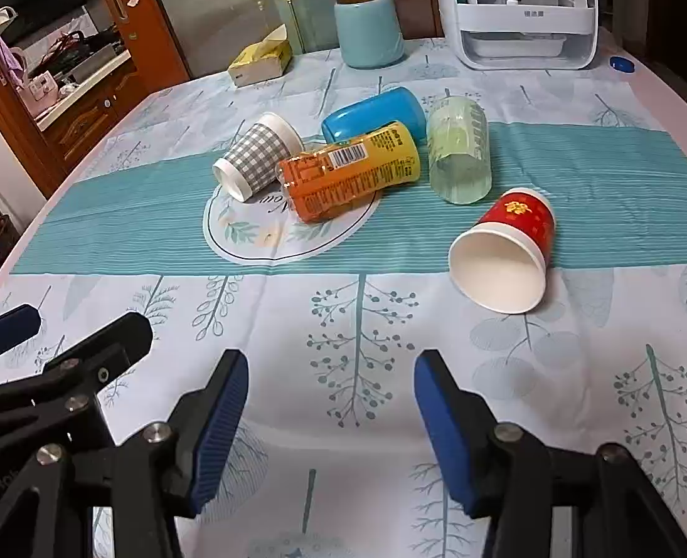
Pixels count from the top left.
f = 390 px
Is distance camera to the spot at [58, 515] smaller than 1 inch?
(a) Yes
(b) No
b
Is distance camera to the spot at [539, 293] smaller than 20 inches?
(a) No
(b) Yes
b
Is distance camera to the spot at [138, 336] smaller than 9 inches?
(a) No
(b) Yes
b
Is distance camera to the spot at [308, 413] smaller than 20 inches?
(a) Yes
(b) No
a
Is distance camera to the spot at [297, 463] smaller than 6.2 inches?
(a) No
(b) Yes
a
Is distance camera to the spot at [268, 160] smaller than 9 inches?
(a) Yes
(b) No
b
